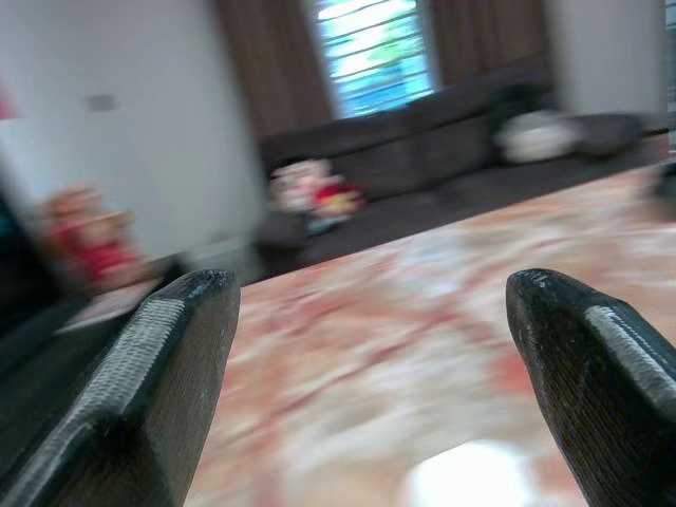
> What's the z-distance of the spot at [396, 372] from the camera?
41.5 cm
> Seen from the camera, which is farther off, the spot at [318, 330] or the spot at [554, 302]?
the spot at [318, 330]
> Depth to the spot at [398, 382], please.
40.1 cm
